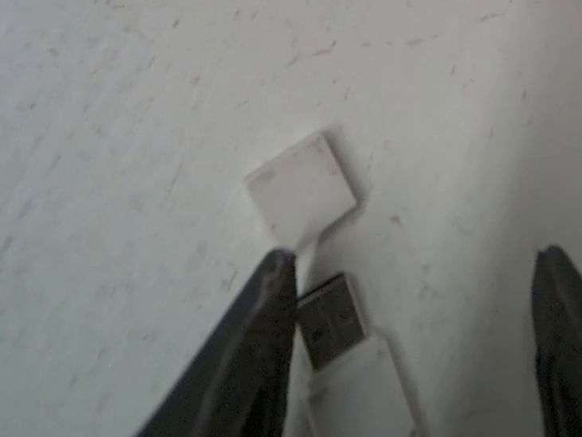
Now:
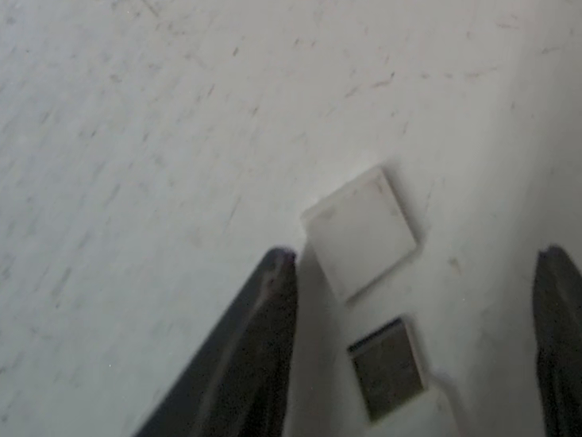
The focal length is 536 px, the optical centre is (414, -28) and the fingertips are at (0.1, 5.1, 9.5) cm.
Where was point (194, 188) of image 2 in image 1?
[136, 156]
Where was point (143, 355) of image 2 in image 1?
[87, 317]
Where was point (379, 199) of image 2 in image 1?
[320, 161]
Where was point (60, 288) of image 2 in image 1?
[2, 255]
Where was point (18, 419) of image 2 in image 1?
out of view
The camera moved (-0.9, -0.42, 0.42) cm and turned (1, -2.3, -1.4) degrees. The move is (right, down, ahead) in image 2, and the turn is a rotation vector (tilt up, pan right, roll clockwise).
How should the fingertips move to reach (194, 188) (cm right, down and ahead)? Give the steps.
In image 1: (136, 156)
Lens distortion: small
With the camera's turn undone = (136, 156) rotated by (-1, 2.3, 1.4) degrees = (157, 156)
Shift in x = 157 - 194 = -37 px
Pixels from centre = 157 - 414 = -257 px
Depth = (focal length * move right - pixels from centre * move ahead) / shift = (536 * (-0.9) - (-257) * 0.42) / (-37) = (-482.4 - (-107.94)) / (-37) = -374.46 / (-37) = 10.1 cm
Right of the camera ≈ -4.2 cm
Down from the camera ≈ 3.8 cm
Offset = (right, down, depth) - fingertips = (-4.2, 3.8, 10.1) - (0.1, 5.1, 9.5) = (-4.3, -1.3, 0.6) cm
Between the fingers? maybe
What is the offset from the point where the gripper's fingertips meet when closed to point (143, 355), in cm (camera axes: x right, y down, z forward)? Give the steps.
In image 1: (87, 317)
Lens distortion: small
With the camera's turn undone = (87, 317) rotated by (-1, 2.3, 1.4) degrees = (104, 314)
Shift in y = 314 - 355 = -41 px
Pixels from centre = 314 - (-28) = 342 px
Depth = (focal length * move down - pixels from centre * move ahead) / shift = (536 * (-0.42) - 342 * 0.42) / (-41) = (-225.12 - 143.64) / (-41) = -368.76 / (-41) = 9.0 cm
Right of the camera ≈ -4.6 cm
Down from the camera ≈ 6.0 cm
Offset = (right, down, depth) - fingertips = (-4.6, 6.0, 9.0) - (0.1, 5.1, 9.5) = (-4.7, 0.9, -0.5) cm
Between the fingers? maybe
